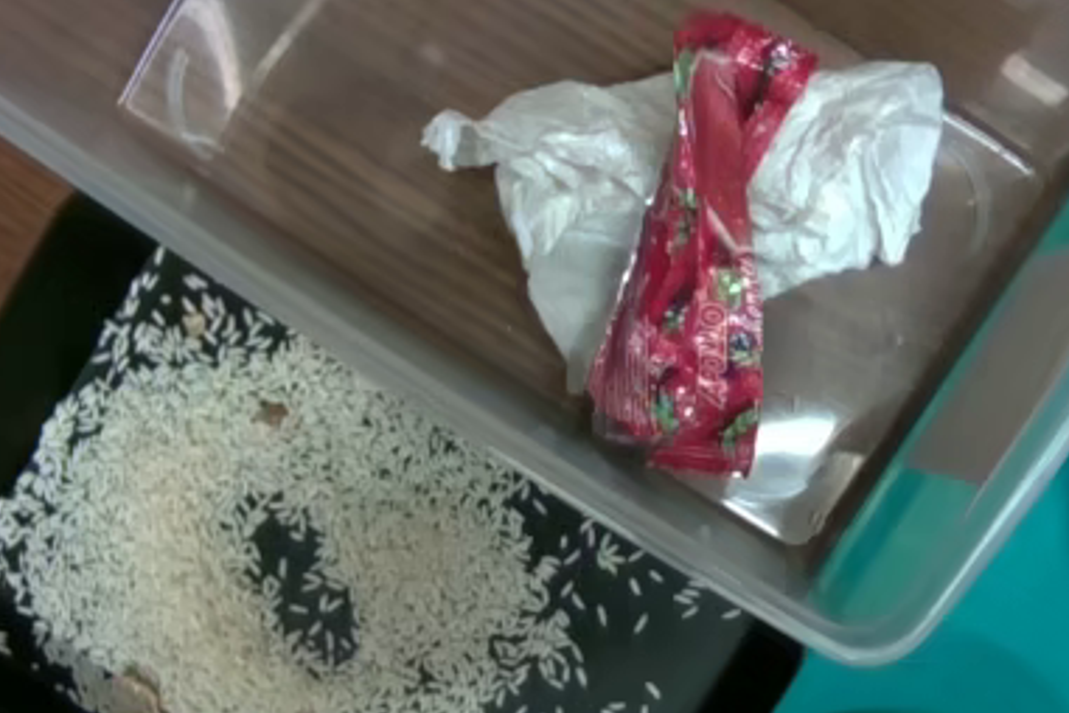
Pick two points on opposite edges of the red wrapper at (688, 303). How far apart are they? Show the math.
Physical size ~ 13.3 cm
Opposite edges: (663, 467), (734, 18)
Size in pixels = sqrt((734 - 663)**2 + (467 - 18)**2) = 455 px
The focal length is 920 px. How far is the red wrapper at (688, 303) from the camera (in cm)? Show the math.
Depth = focal length * physical size / size in pixels = 920 * 13.3 / 455 = 26.9 cm
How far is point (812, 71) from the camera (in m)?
0.268
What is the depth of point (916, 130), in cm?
27.5
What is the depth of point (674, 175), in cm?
25.7
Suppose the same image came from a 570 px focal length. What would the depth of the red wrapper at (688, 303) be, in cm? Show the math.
Depth = focal length * physical size / size in pixels = 570 * 13.3 / 455 = 16.7 cm
